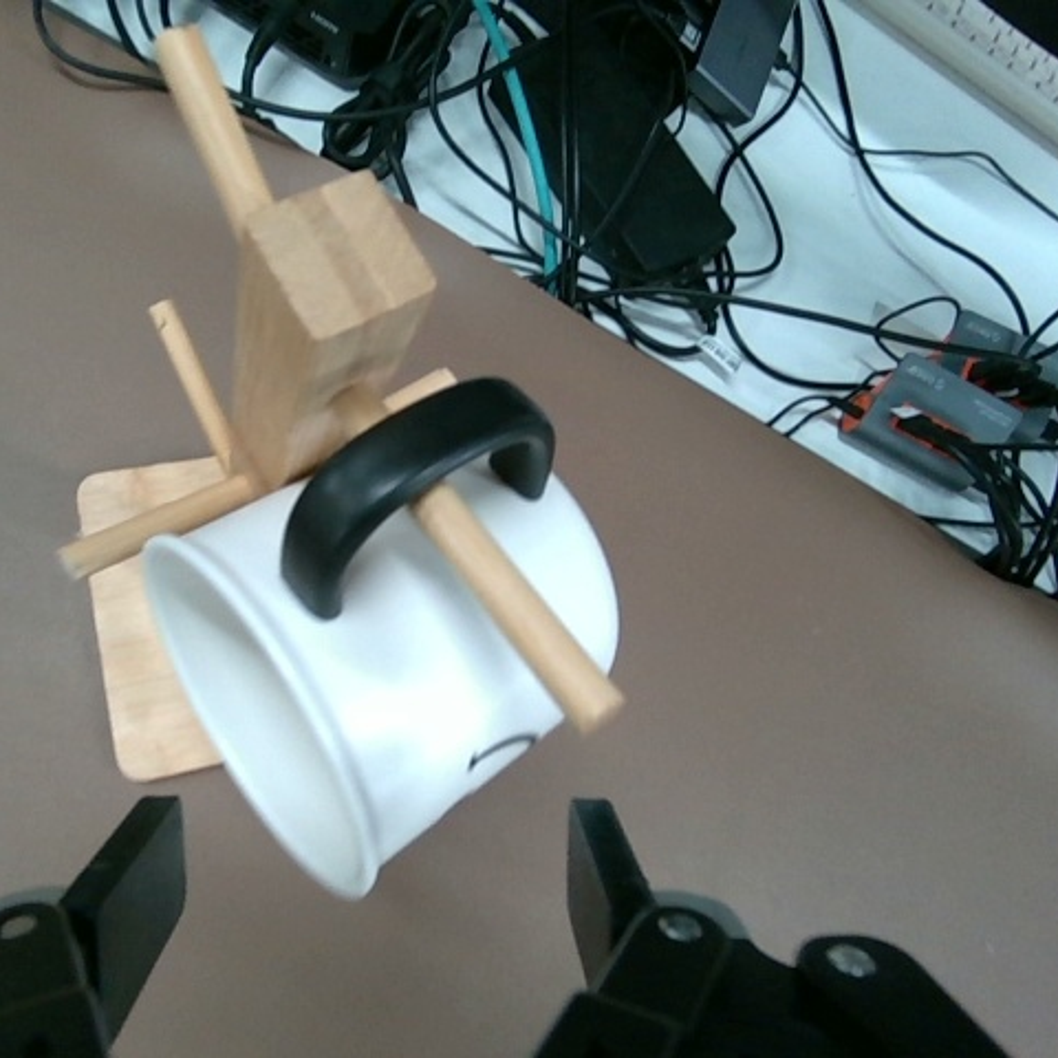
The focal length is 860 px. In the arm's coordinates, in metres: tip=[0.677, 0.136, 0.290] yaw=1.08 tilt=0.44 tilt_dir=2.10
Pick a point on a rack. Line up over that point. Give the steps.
Rack: pixel (314, 309)
Spot straight below the gripper: (362, 856)
Error right in the picture: about -0.019 m
Error up in the picture: about 0.090 m
Picture right, in the arm's axes = (cos(yaw), sin(yaw)) = (cos(1.08), sin(1.08)) = (0.471, 0.882)
Picture up, in the arm's axes = (-sin(yaw), cos(yaw)) = (-0.882, 0.471)
Move = error right * picture right + error up * picture up = -0.019 * (0.471, 0.882) + 0.090 * (-0.882, 0.471) = (-0.088, 0.026) m
New position = tip + move = (0.677, 0.136) + (-0.088, 0.026) = (0.589, 0.162) m
Distance to move = sqrt((-0.088)^2 + 0.026^2) = 0.092 m
Lined up before moving (within 0.02 m)? 0.092 >= 0.02, so no
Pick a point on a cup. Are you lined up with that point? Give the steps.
Cup: pixel (402, 664)
Spot straight below the gripper: (362, 856)
Error right in the picture: about 0.005 m
Error up in the picture: about 0.038 m
Picture right, in the arm's axes = (cos(yaw), sin(yaw)) = (cos(1.08), sin(1.08)) = (0.471, 0.882)
Picture up, in the arm's axes = (-sin(yaw), cos(yaw)) = (-0.882, 0.471)
Move = error right * picture right + error up * picture up = 0.005 * (0.471, 0.882) + 0.038 * (-0.882, 0.471) = (-0.031, 0.022) m
New position = tip + move = (0.677, 0.136) + (-0.031, 0.022) = (0.646, 0.158) m
Distance to move = sqrt((-0.031)^2 + 0.022^2) = 0.038 m
Lined up (within 0.02 m)? 0.038 >= 0.02, so no
